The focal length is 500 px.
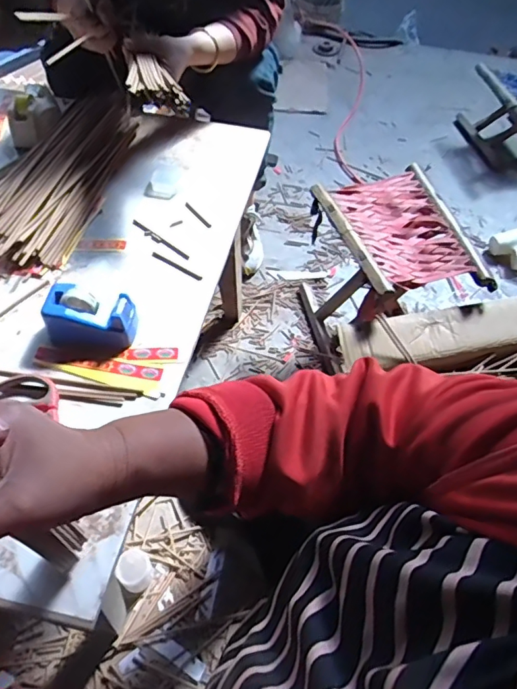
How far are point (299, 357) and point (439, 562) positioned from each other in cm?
89.7

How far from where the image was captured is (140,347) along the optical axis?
1.970ft

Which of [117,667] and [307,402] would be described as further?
[117,667]

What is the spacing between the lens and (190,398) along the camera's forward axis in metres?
0.335

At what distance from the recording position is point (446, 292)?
1223 millimetres

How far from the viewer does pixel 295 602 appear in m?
0.285

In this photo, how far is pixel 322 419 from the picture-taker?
33.5 centimetres

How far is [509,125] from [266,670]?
1.766m

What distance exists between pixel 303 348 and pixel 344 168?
681mm

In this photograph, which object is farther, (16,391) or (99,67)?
(99,67)

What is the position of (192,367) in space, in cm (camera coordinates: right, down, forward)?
(-14.3, 5.0, 110.1)

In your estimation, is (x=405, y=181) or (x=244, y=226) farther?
(x=244, y=226)

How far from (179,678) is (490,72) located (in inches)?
70.74

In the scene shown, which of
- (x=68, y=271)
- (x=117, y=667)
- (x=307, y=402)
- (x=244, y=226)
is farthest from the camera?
(x=244, y=226)

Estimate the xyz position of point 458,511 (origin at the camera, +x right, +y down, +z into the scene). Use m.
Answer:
(0.096, 0.080, 0.242)

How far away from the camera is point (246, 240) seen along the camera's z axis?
3.947 ft

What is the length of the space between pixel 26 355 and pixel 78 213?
9.22 inches

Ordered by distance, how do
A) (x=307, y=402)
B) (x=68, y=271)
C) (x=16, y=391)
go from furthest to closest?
(x=68, y=271), (x=16, y=391), (x=307, y=402)

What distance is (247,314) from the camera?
1180 millimetres

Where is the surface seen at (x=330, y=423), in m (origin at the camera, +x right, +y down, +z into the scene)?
(0.048, 0.052, 0.335)

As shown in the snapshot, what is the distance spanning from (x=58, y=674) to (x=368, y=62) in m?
2.014

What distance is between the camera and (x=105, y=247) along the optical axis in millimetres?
696

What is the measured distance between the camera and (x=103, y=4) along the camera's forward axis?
71.2cm
